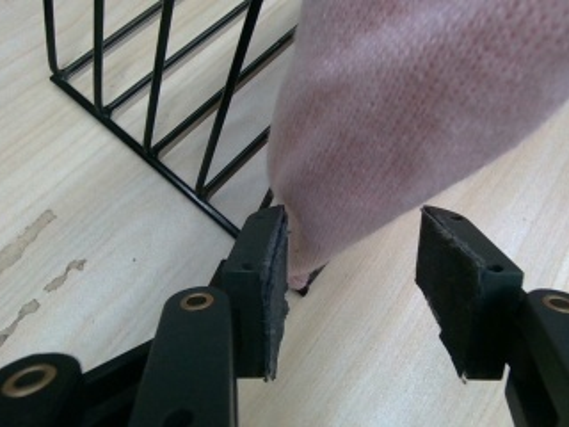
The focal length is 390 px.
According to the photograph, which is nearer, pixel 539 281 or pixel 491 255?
pixel 491 255

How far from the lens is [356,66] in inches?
2.81

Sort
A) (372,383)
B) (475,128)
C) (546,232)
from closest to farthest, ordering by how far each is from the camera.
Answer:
(475,128) < (372,383) < (546,232)

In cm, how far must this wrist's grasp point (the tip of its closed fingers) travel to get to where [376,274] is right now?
7.5

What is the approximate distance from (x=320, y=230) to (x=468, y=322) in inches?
1.41

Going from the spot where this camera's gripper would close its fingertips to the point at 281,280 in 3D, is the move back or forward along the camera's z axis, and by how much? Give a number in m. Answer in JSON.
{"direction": "back", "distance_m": 0.022}

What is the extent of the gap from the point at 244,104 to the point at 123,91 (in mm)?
61

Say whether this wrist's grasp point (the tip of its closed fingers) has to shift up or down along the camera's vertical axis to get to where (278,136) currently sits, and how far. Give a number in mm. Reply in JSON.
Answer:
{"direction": "up", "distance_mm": 24}

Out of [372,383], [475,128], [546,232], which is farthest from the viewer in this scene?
[546,232]

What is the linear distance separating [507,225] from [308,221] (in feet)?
0.501

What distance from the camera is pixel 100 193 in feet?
0.609

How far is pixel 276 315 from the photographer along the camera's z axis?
8.3cm

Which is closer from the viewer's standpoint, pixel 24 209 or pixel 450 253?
pixel 450 253

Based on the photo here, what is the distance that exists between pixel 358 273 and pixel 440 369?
56 mm

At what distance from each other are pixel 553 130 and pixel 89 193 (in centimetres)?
25.0

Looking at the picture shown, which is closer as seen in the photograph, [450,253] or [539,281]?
[450,253]

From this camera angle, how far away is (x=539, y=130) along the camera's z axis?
0.689 ft

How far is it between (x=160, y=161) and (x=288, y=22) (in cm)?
11.0

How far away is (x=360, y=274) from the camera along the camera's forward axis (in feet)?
0.589

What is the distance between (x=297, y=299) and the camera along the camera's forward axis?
0.175 meters

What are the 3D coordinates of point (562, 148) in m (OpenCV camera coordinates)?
(0.160, -0.037, 0.207)

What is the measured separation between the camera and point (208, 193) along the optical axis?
18.6 cm

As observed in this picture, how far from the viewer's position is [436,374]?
16.7 centimetres

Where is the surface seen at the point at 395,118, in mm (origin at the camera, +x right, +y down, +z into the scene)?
(21, -18, 70)

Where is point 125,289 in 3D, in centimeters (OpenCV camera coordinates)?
(-6.8, 3.3, 17.3)

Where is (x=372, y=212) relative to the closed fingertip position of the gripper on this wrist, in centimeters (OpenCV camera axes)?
(0.0, -0.8, -2.3)

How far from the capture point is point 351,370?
0.546 ft
